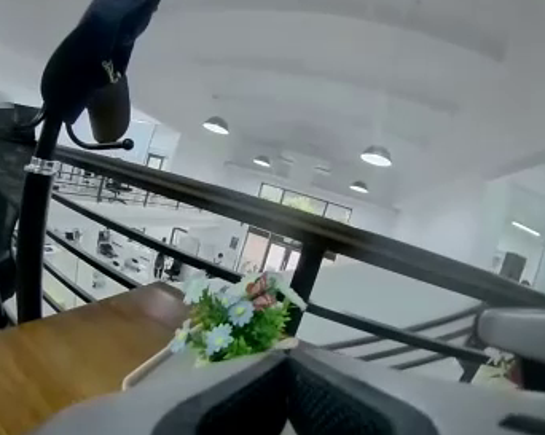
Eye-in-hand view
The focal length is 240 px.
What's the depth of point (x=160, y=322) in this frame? Close to 40.9 centimetres.
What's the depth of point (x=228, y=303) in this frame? Close to 24.8 centimetres.
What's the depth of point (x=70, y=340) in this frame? Close to 27.9 centimetres.
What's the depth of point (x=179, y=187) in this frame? Close to 68.9 centimetres.
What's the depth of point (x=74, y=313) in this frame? Close to 34.4 centimetres.
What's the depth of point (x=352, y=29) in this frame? Close to 260.8 centimetres.
